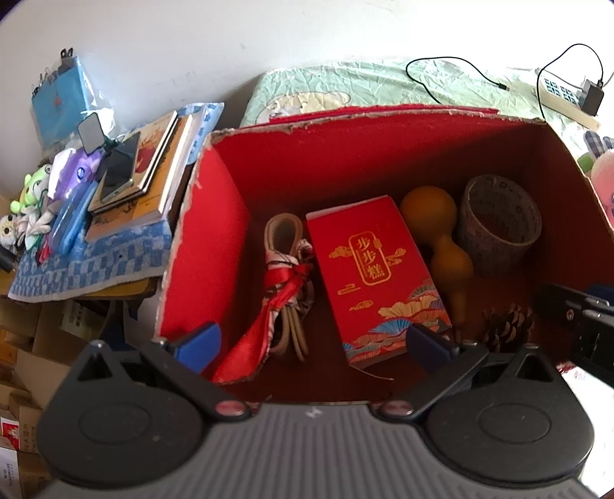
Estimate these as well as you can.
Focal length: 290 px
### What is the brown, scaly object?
A pine cone

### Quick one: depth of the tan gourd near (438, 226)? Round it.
Approximately 23 cm

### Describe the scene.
A gripper is positioned over an open box with a red interior that holds several objects. To the left, a small table with a blue patterned cloth is piled with books and other items. Behind the box is a surface covered with a pale green cloth, with a black cable on it.

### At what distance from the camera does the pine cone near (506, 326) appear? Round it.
Approximately 18 cm

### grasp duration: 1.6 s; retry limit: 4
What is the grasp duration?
The grasp duration is 1.6 s.

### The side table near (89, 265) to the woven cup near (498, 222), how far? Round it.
Approximately 57 cm

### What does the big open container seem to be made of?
It seems to be made of cardboard.

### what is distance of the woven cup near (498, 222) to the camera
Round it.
Approximately 26 cm

